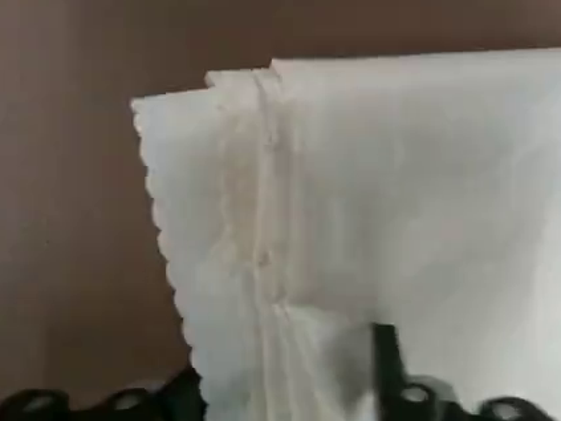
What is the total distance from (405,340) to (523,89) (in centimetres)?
8.1

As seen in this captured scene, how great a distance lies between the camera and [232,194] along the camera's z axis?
0.444ft

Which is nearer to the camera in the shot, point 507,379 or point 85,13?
point 85,13

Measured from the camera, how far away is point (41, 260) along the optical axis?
0.450 feet

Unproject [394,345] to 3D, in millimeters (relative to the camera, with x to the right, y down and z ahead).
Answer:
(30, 35, 134)

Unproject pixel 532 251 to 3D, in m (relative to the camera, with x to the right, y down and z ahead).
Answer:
(0.077, 0.013, 0.150)

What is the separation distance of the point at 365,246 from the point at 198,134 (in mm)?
54

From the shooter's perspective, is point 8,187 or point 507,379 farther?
point 507,379

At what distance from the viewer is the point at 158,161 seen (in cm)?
13.5

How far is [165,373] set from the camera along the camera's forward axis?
0.482 ft

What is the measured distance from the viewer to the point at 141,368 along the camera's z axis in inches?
5.72

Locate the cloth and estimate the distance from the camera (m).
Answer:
(470, 230), 0.146 m

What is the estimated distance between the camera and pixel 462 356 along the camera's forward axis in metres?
0.150

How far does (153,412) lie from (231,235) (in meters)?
0.046

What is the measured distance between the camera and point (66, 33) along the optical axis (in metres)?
0.132

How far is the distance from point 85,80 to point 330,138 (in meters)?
0.064

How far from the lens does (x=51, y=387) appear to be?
141 millimetres
